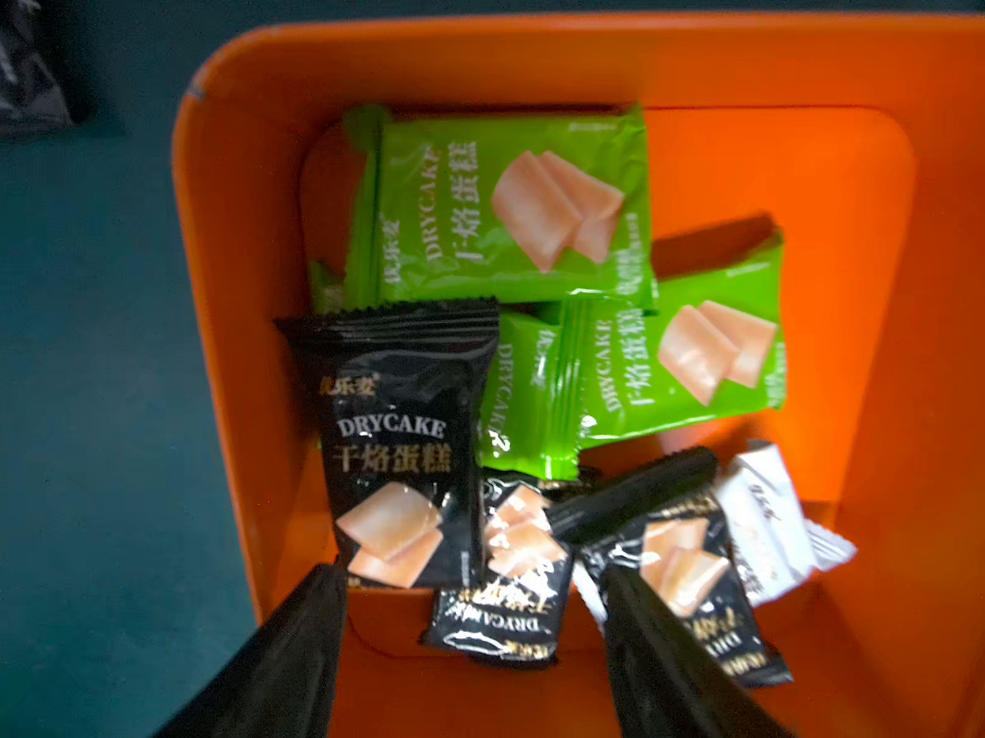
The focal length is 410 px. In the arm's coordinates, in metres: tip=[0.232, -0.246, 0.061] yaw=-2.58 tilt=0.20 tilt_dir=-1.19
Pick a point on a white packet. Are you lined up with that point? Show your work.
White packet: pixel (772, 523)
Spot straight below the gripper: (473, 545)
Offset right in the picture ≈ 0.097 m
Offset up in the picture ≈ -0.010 m (as if seen from straight overhead; perspective puts the point's pixel above the landing spot)
Picture right, in the arm's axes = (cos(yaw), sin(yaw)) = (cos(-2.58), sin(-2.58)) = (-0.846, -0.533)
Picture up, in the arm's axes = (-sin(yaw), cos(yaw)) = (0.533, -0.846)
Move = offset right × picture right + offset up × picture up = 0.097 × (-0.846, -0.533) + (-0.010) × (0.533, -0.846) = (-0.087, -0.043) m
New position = tip + move = (0.232, -0.246) + (-0.087, -0.043) = (0.145, -0.289) m
Length of the move = √((-0.087)² + (-0.043)²) = 0.097 m
Lined up (within 0.02 m)? 0.097 ≥ 0.02, so no
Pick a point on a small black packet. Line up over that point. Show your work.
Small black packet: pixel (497, 612)
Spot straight below the gripper: (473, 545)
Offset right in the picture ≈ 0.008 m
Offset up in the picture ≈ -0.037 m
Picture right, in the arm's axes = (cos(yaw), sin(yaw)) = (cos(-2.58), sin(-2.58)) = (-0.846, -0.533)
Picture up, in the arm's axes = (-sin(yaw), cos(yaw)) = (0.533, -0.846)
Move = offset right × picture right + offset up × picture up = 0.008 × (-0.846, -0.533) + (-0.037) × (0.533, -0.846) = (-0.026, 0.027) m
New position = tip + move = (0.232, -0.246) + (-0.026, 0.027) = (0.206, -0.219) m
Length of the move = √((-0.026)² + 0.027²) = 0.037 m
Lined up to begin with (within 0.02 m)? 0.037 ≥ 0.02, so no
